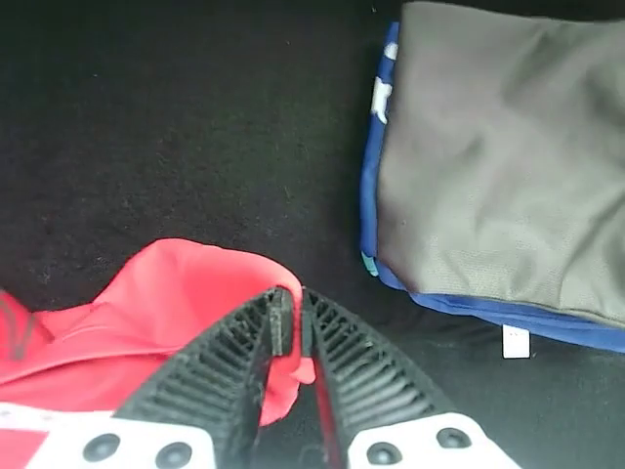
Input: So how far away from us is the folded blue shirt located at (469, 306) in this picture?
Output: 22.2 centimetres
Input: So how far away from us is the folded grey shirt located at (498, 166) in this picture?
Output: 22.5 centimetres
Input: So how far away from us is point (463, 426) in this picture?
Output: 7.9 centimetres
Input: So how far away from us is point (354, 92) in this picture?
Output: 27.7 centimetres
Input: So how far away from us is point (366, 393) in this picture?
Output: 9.1 centimetres
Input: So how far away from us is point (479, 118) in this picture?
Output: 23.4 centimetres
